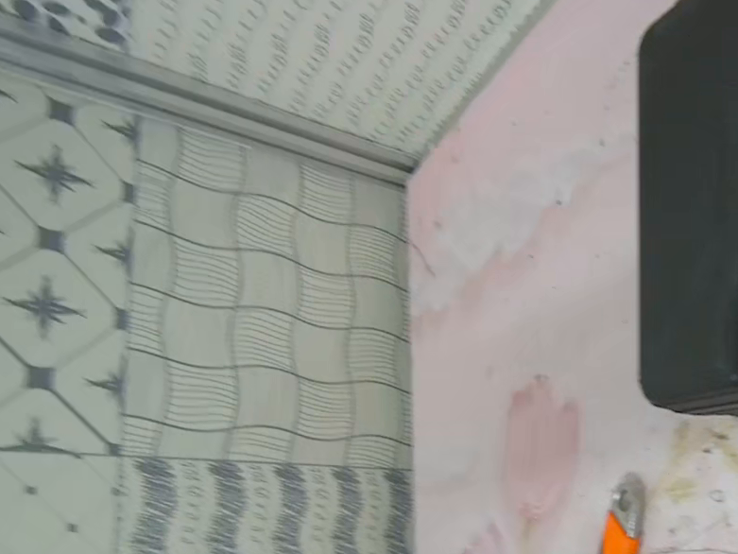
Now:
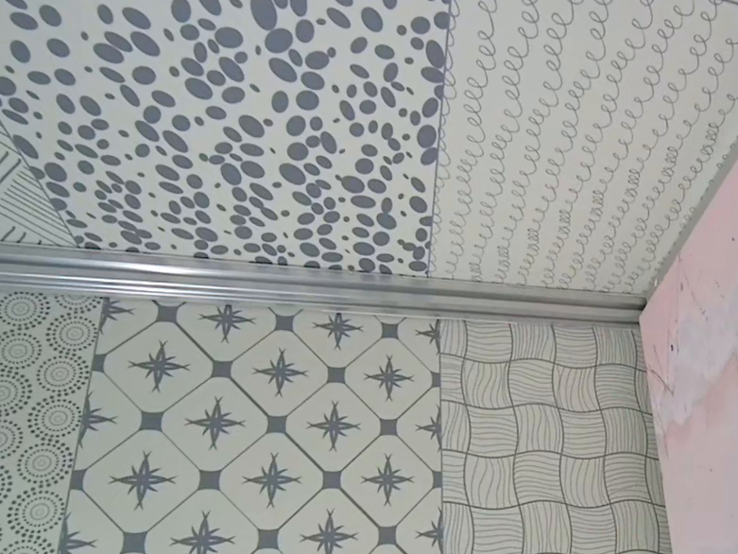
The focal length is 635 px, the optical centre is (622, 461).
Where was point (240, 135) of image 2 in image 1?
out of view
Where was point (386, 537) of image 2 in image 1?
[37, 380]
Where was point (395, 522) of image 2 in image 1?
[53, 363]
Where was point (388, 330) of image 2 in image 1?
[59, 110]
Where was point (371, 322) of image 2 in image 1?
[31, 93]
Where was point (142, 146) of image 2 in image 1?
out of view
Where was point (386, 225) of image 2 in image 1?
out of view
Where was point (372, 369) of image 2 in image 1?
[29, 157]
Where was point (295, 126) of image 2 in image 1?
out of view
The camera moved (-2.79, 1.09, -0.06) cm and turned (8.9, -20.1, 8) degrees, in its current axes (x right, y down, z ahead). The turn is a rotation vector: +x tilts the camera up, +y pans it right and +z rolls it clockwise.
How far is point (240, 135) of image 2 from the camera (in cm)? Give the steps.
Same point in image 1: out of view, so can't triangulate
Depth by eye ≈ 54.6 cm
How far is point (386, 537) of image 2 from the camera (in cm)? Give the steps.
Same point in image 1: (37, 380)
Lens distortion: small
Without the rotation = (37, 380) rotated by (-8.9, 20.1, -8) degrees = (359, 538)
Shift in x = 359 - 386 = -27 px
Pixels from centre = 359 - 622 = -263 px
Depth = (focal length × move right - pixels from centre × move ahead) / shift = (635 × (-2.79) - (-263) × (-0.06)) / (-27) = (-1771.65 - 15.78) / (-27) = -1787.43 / (-27) = 66.2 cm
